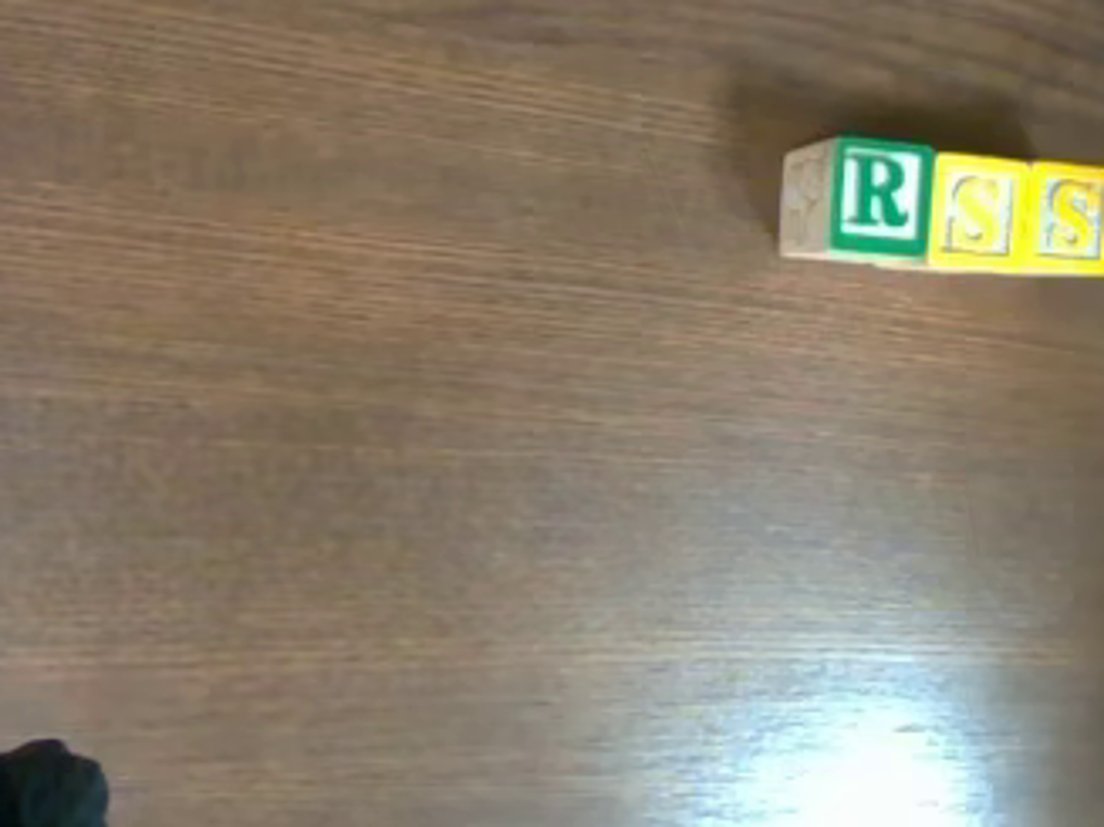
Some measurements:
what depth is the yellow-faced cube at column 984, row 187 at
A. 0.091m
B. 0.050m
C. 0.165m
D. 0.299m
D.

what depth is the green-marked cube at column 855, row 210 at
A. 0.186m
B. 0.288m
B.

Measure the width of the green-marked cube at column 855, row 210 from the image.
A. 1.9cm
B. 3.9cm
B.

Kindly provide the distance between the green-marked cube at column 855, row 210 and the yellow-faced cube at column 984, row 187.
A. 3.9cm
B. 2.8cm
A.

